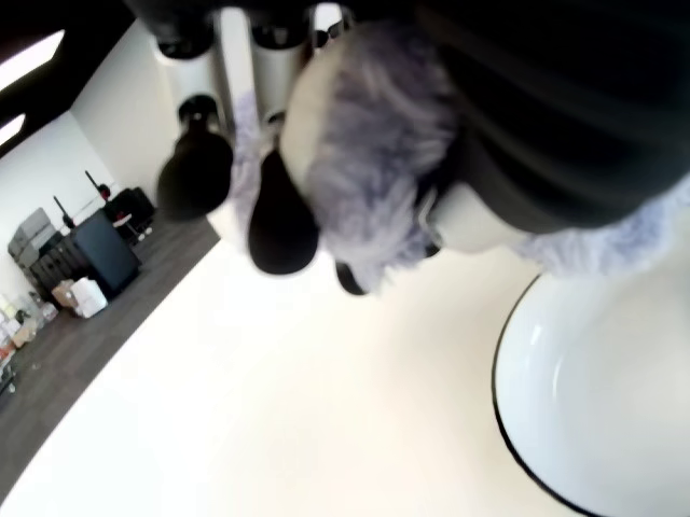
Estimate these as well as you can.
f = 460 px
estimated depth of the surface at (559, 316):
21.7 cm
